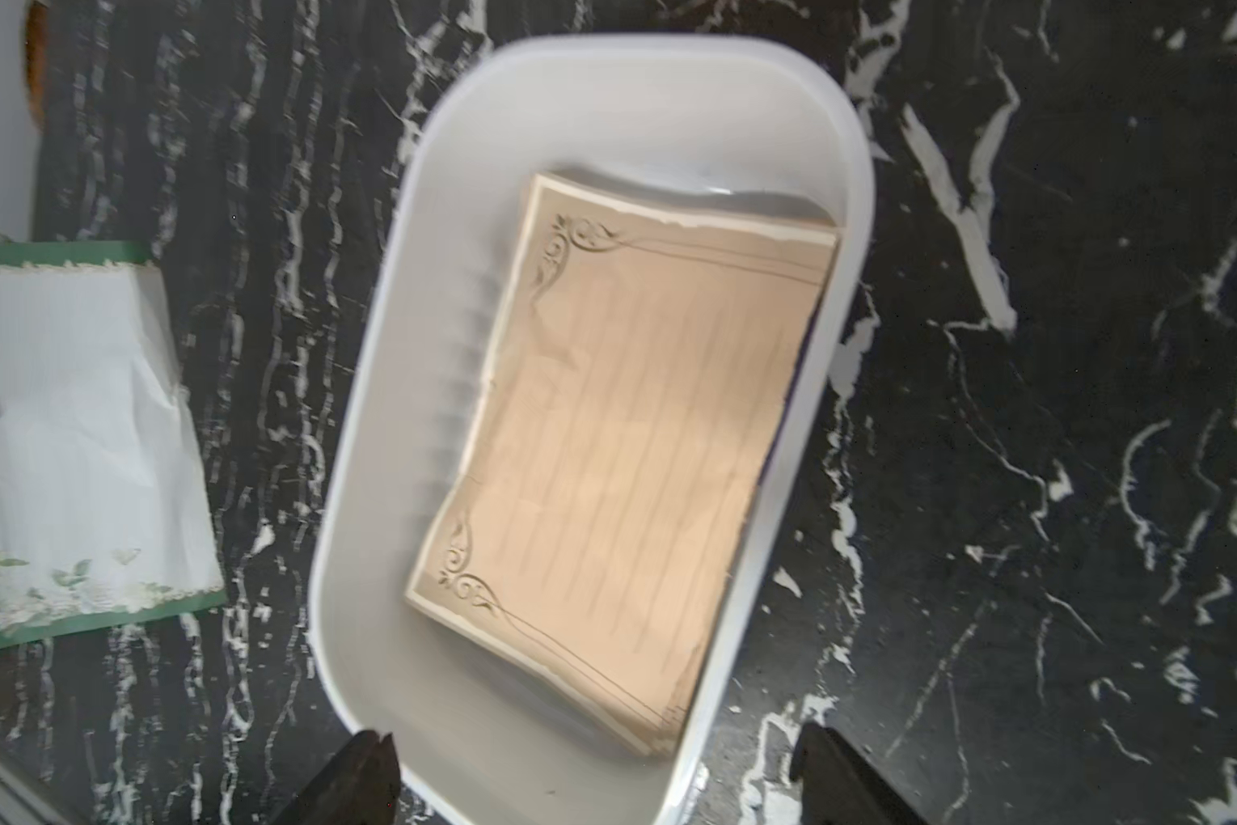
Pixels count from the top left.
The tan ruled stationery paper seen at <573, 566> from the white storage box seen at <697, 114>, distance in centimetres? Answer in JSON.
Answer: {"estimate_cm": 16.6}
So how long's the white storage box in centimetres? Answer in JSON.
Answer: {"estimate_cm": 25.6}
